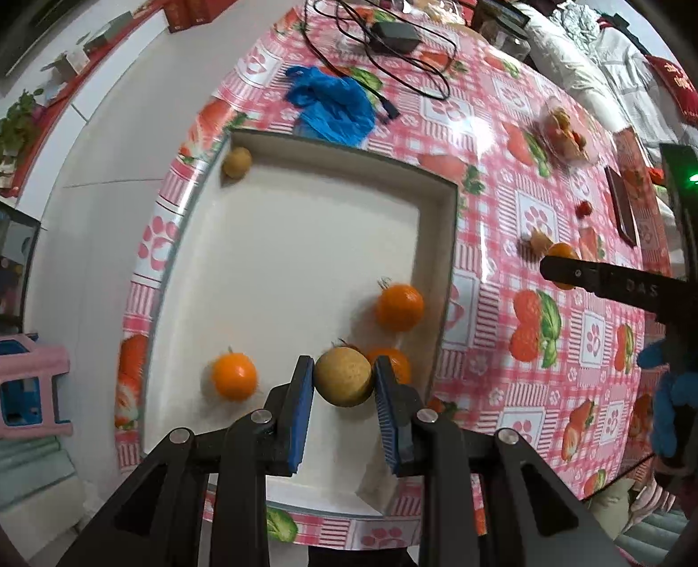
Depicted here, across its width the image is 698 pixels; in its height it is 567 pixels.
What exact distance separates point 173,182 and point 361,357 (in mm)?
212

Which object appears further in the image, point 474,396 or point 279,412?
point 474,396

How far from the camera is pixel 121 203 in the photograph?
0.723 metres

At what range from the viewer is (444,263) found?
209mm

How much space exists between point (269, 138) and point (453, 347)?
240mm

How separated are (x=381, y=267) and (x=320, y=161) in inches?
4.26

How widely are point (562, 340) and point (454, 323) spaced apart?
15.7 centimetres

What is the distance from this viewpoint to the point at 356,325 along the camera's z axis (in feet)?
0.694

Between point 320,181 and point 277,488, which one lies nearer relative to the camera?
point 277,488

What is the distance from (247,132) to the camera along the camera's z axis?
19.7cm

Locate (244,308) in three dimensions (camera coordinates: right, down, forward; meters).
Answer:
(-0.082, 0.019, 0.203)

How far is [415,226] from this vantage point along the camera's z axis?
23.5cm

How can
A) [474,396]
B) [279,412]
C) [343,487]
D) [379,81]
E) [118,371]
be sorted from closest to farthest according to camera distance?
[279,412]
[118,371]
[343,487]
[474,396]
[379,81]

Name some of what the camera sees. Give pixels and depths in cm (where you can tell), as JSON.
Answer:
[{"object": "crumpled blue glove", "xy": [333, 105], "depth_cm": 24.1}, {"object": "dark phone", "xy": [621, 210]}, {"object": "shallow white tray", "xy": [304, 241], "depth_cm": 21.9}, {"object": "tan round fruit", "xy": [344, 374], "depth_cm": 10.5}, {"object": "adapter", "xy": [391, 34]}, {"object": "small tan fruit", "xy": [237, 162], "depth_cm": 20.2}]

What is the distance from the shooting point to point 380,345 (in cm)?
21.1

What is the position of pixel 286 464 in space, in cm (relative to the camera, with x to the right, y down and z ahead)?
(-1.6, 4.8, 6.0)

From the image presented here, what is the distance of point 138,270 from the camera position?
0.170 metres

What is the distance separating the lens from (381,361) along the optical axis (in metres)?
0.112
